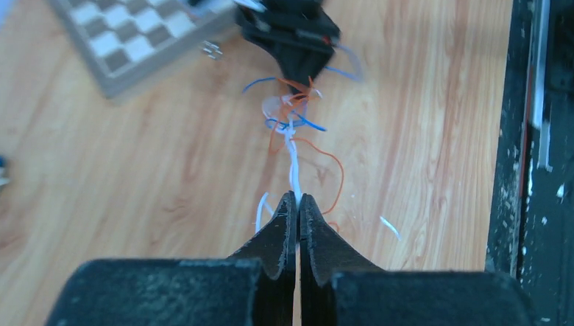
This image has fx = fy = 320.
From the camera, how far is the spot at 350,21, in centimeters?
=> Roughly 43.9 centimeters from the viewpoint.
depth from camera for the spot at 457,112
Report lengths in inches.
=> Depth: 15.5 inches.
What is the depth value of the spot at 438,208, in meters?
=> It's 0.365 meters away.
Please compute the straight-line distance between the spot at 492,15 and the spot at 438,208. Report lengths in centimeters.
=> approx 28.7 centimeters
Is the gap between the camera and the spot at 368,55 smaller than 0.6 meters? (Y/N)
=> Y.
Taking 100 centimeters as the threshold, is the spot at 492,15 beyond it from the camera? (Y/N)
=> N.
